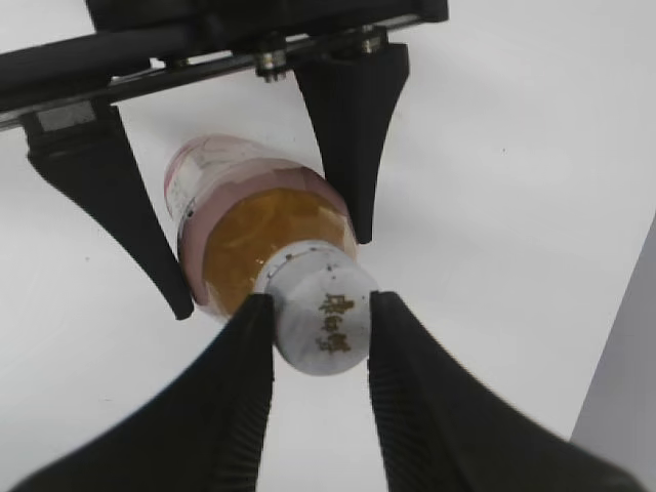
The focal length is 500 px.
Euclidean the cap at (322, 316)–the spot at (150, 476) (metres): 0.065
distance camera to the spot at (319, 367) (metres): 0.121
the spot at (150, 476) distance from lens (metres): 0.058
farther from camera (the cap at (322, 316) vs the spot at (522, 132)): spot at (522, 132)
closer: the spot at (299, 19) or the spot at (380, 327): spot at (380, 327)
